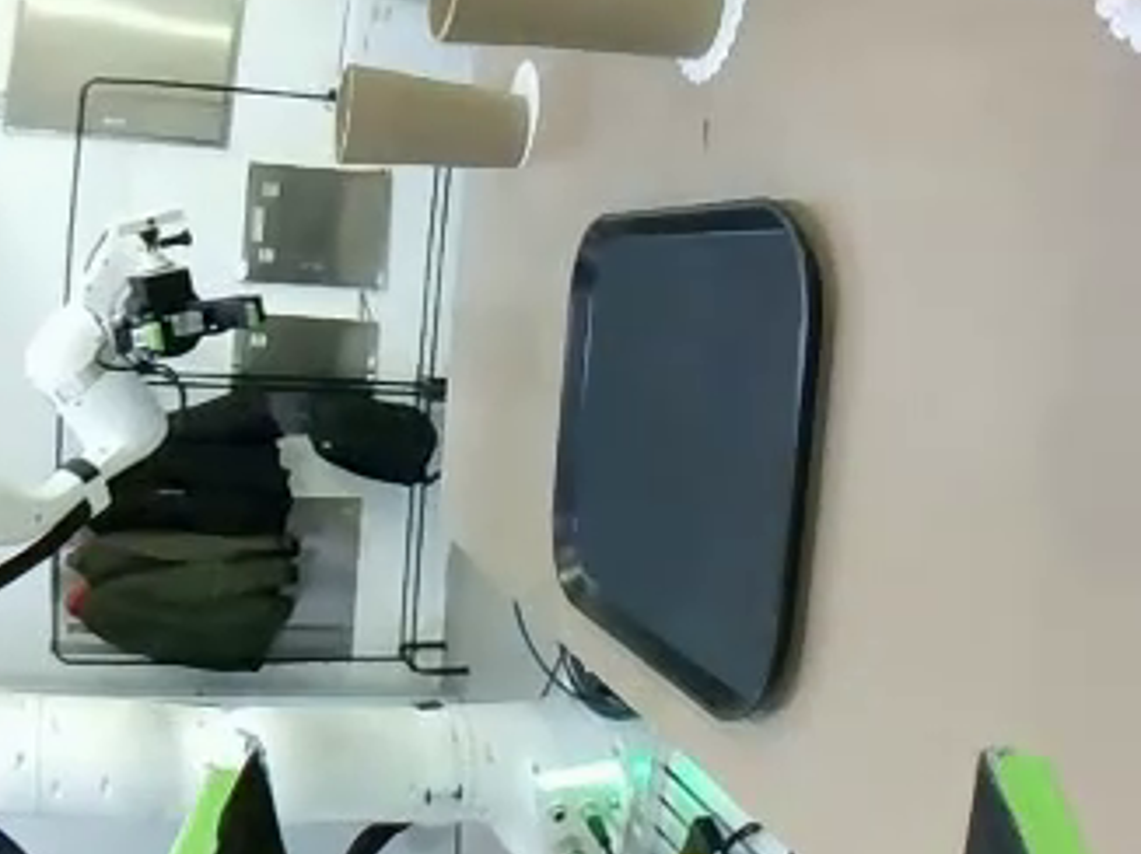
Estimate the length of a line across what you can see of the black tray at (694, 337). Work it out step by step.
Real size: about 26.5 cm
Edge pixels: (668, 676), (704, 209)
Size in pixels = sqrt((704 - 668)^2 + (676 - 209)^2) = 468 px
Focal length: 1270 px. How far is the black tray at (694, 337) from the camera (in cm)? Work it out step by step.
Distance from the camera = focal length * real size / size in pixels = 1270 * 26.5 / 468 = 71.9 cm
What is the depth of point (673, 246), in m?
0.751
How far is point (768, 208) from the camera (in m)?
0.607
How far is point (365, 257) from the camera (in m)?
4.443
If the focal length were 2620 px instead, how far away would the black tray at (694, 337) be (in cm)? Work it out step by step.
Distance from the camera = focal length * real size / size in pixels = 2620 * 26.5 / 468 = 148.4 cm
